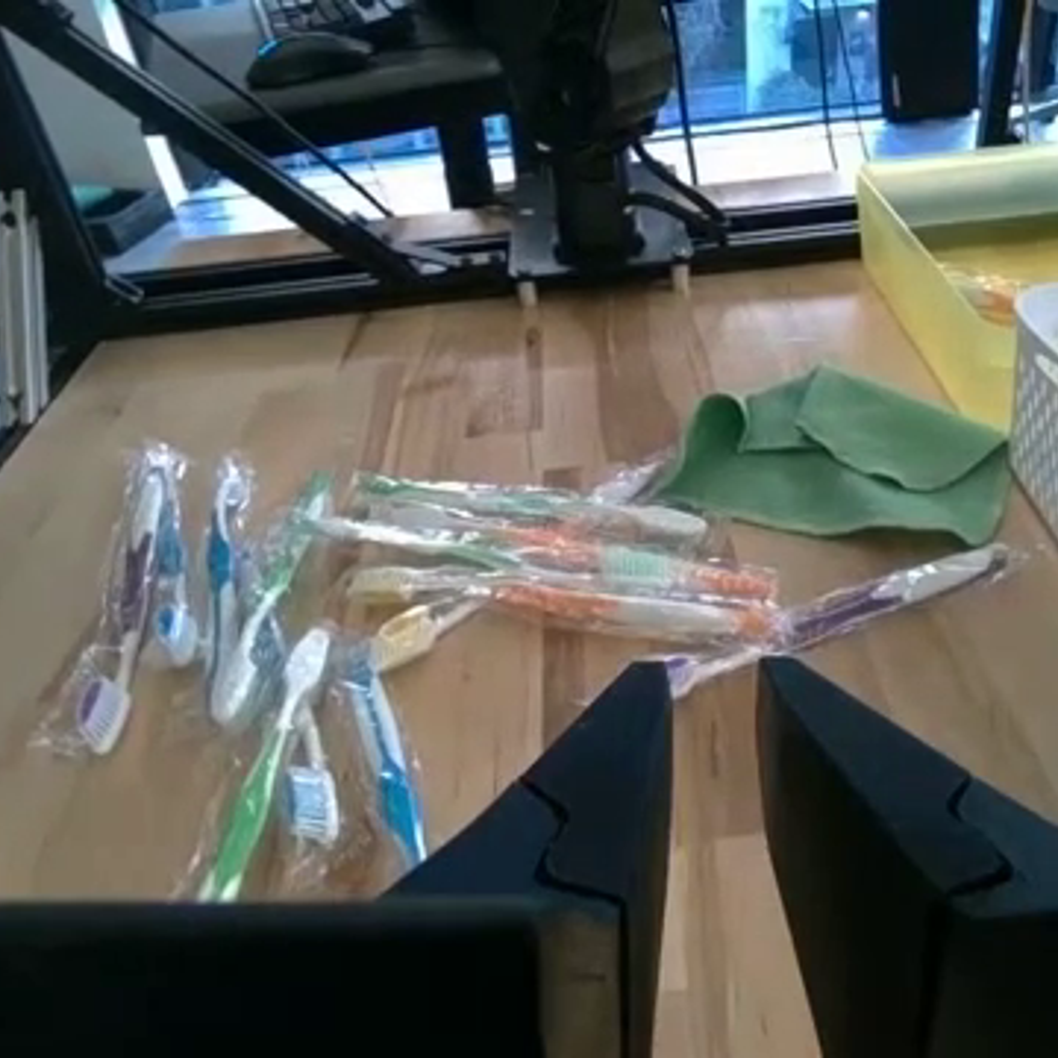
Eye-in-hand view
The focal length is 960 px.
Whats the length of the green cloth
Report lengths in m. 0.155 metres
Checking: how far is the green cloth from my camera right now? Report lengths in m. 0.473 metres
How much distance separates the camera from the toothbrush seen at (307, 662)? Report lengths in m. 0.375 metres
